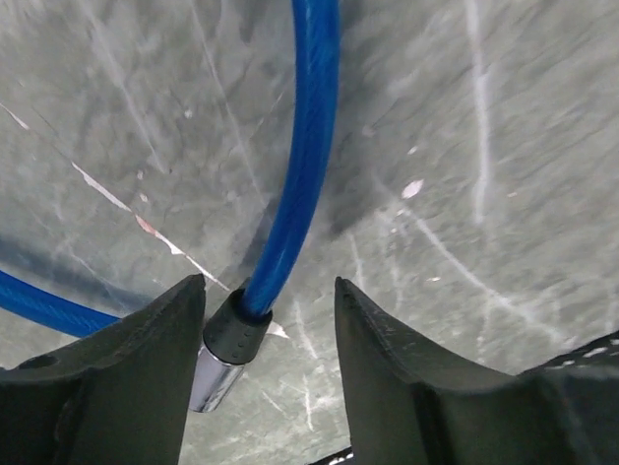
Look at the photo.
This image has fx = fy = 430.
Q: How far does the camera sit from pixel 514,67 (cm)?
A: 13.4
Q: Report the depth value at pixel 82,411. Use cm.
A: 5.9
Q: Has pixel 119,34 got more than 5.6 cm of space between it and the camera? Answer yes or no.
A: yes
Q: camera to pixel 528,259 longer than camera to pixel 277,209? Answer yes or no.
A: yes
